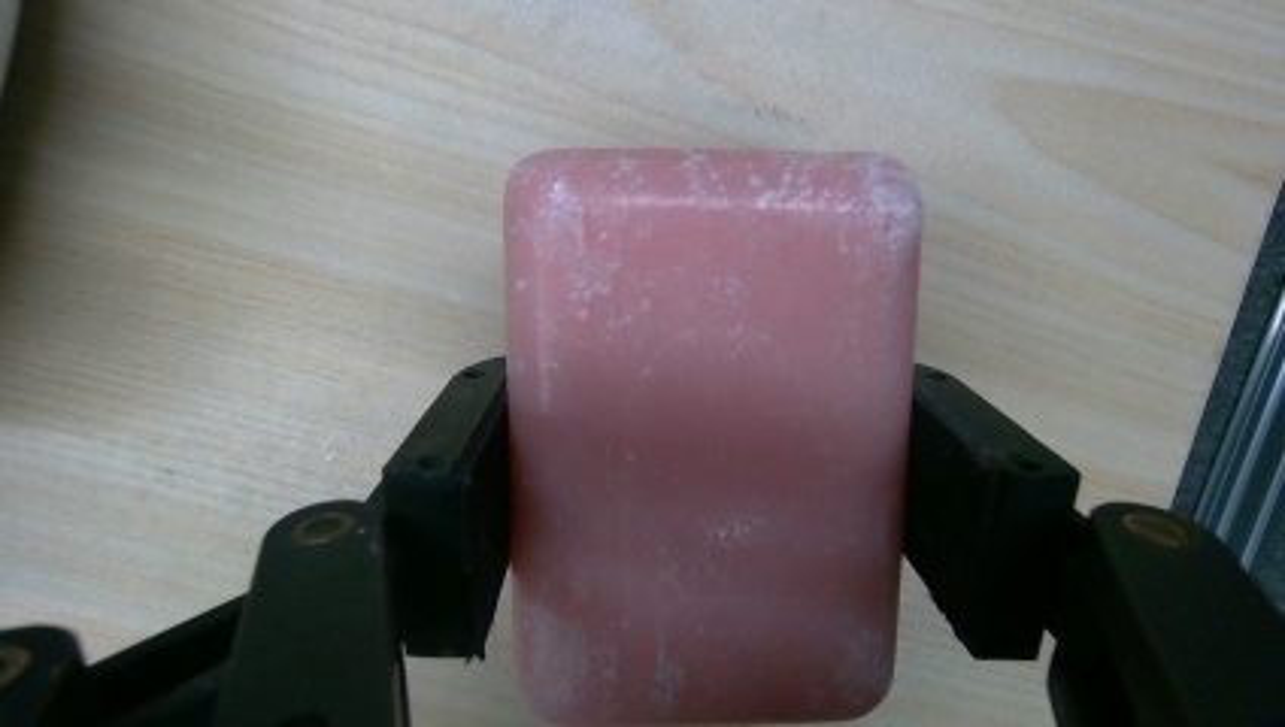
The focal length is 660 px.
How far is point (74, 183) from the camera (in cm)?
12.5
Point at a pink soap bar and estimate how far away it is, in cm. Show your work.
Location: (716, 265)
Opposite edges: (513, 437), (904, 437)
Span in the image = 904 − 513 = 391 px
Actual span ≈ 4.7 cm
Distance from the camera = focal length × actual span / span in the image = 660 × 4.7 / 391 = 7.9 cm
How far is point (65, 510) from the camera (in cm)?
13.1
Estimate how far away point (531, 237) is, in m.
0.07
